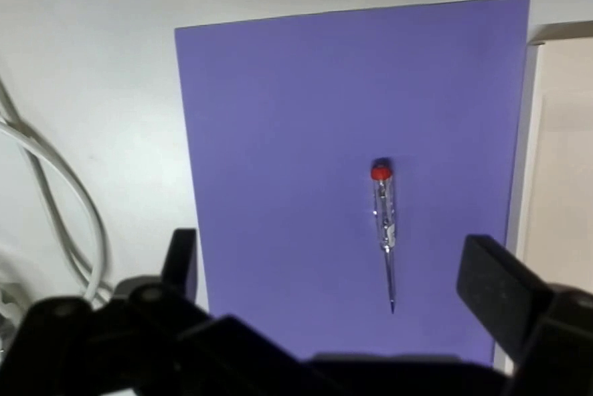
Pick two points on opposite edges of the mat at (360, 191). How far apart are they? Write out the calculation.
Real size ≈ 25.6 cm
Opposite edges: (196, 206), (511, 179)
Size in the image = sqrt((511 - 196)^2 + (206 - 179)^2) = 316 px
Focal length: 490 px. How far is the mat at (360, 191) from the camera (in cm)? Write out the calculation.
Depth = focal length * real size / size in the image = 490 * 25.6 / 316 = 39.7 cm
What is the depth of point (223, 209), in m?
0.424
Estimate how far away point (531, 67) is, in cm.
34.9
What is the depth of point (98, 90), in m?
0.402
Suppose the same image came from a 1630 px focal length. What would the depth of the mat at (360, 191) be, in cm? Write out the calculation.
Depth = focal length * real size / size in the image = 1630 * 25.6 / 316 = 132.1 cm
